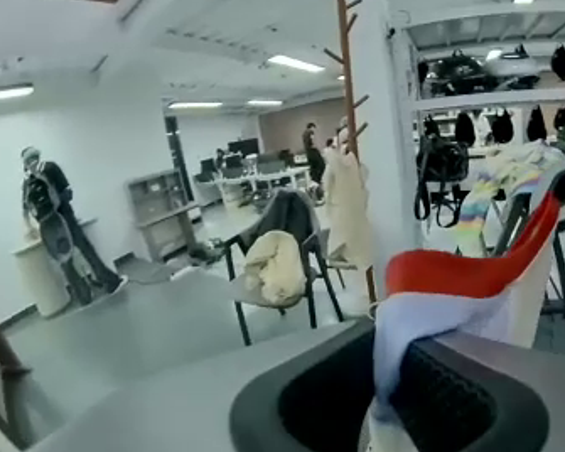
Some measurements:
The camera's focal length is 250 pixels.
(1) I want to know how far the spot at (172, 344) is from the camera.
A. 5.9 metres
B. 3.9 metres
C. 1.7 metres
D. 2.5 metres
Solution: C
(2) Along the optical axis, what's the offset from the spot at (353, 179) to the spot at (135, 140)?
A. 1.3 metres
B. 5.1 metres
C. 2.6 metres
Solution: C
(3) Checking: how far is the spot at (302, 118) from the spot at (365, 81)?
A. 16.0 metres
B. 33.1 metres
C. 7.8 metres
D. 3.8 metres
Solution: D
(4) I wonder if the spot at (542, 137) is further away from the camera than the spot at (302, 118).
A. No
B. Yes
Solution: A
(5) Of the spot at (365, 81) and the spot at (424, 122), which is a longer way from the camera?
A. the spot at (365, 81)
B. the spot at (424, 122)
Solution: B
